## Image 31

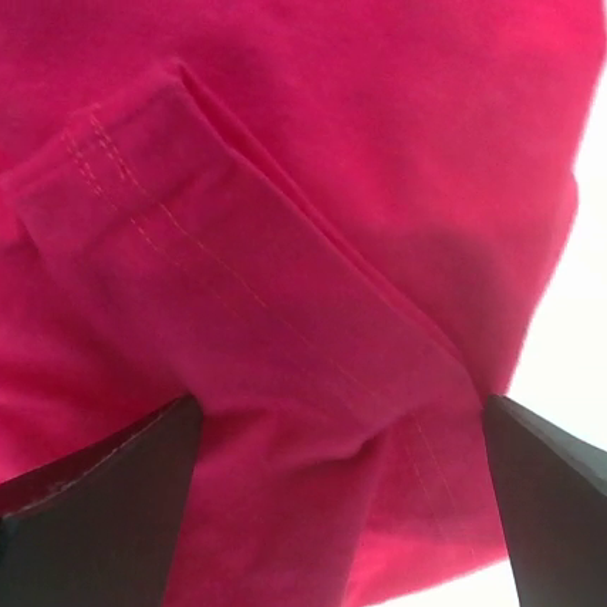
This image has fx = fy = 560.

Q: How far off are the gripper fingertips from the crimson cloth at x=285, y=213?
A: 2.1 inches.
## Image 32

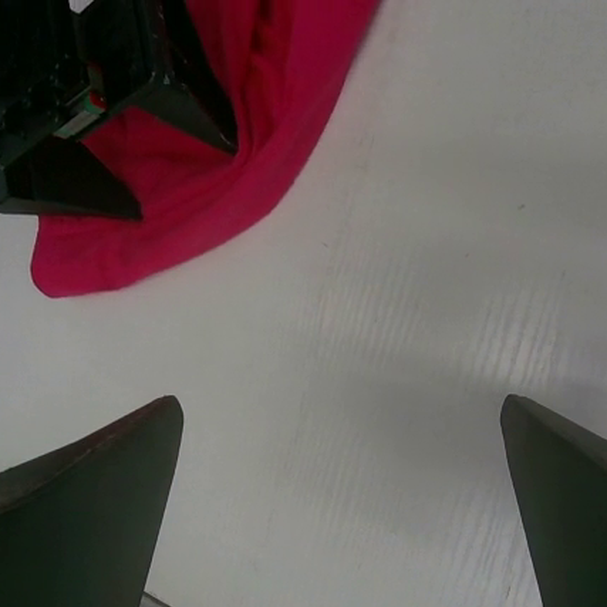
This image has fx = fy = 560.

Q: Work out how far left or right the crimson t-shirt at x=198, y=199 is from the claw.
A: Something like 3.1 inches left.
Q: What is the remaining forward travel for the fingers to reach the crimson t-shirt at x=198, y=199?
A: The crimson t-shirt at x=198, y=199: 7.0 inches.
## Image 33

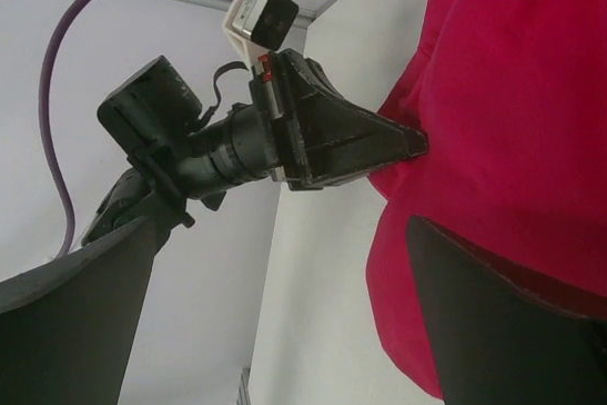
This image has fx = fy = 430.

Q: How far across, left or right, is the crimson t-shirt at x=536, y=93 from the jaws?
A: 5.0 inches right.
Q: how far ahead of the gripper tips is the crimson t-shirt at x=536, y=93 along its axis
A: Approx. 3.4 inches.
